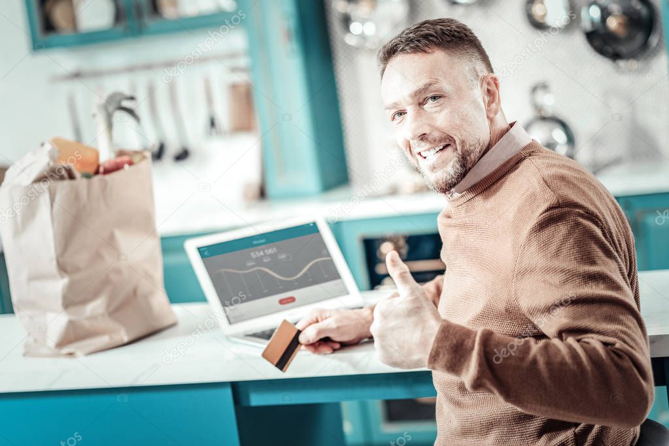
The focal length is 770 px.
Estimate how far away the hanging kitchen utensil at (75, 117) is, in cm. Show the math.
Edges: (69, 92), (79, 141)
Actual span ~ 25.5 cm
Span in pixels = sqrt((79 - 69)**2 + (141 - 92)**2) = 50 px
Distance from the camera = focal length * actual span / span in pixels = 770 * 25.5 / 50 = 392.7 cm
